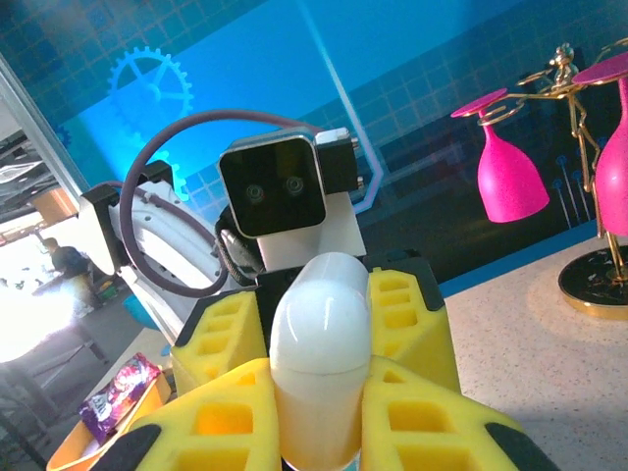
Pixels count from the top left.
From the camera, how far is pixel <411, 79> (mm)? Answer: 665mm
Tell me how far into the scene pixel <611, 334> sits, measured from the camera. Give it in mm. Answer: 470mm
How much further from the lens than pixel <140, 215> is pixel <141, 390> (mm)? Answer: 430mm
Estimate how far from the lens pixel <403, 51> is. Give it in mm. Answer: 651mm
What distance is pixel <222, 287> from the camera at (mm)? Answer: 320mm
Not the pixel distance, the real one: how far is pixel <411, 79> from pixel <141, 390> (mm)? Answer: 798mm
